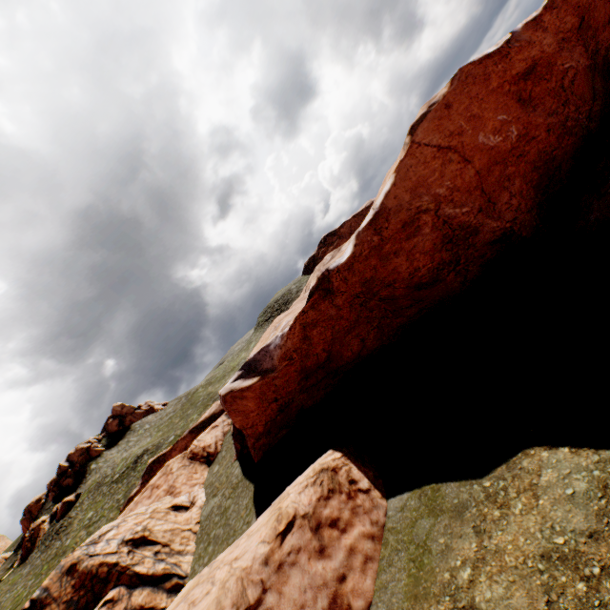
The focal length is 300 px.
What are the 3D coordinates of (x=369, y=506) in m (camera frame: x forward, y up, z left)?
(11.35, -7.50, -2.39)

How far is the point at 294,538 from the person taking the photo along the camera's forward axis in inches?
432

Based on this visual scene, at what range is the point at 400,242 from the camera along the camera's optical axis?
609 inches

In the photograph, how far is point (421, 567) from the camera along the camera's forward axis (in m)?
8.86

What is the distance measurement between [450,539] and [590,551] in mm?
3324

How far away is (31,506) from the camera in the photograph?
60.2 meters

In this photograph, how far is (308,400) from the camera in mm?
21188

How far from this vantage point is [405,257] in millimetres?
15859

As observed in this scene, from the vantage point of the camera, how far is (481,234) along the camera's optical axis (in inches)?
619

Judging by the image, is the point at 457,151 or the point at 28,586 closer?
the point at 457,151

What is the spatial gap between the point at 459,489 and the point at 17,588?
59732 millimetres

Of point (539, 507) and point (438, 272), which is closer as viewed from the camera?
point (539, 507)

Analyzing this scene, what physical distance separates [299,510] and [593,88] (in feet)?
87.9

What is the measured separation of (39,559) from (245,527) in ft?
160

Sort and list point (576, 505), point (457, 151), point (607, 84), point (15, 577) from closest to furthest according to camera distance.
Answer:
point (576, 505), point (457, 151), point (607, 84), point (15, 577)

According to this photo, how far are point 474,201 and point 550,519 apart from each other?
13208 mm

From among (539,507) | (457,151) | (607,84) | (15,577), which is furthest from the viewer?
(15,577)

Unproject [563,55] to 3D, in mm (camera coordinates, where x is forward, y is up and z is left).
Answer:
(16438, 13433, -13946)

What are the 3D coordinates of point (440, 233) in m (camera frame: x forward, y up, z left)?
(15.23, 3.59, -6.78)

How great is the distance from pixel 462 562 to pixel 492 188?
620 inches

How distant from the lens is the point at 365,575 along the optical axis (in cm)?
974

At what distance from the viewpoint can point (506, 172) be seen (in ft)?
51.3

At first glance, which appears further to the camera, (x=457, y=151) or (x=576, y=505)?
(x=457, y=151)
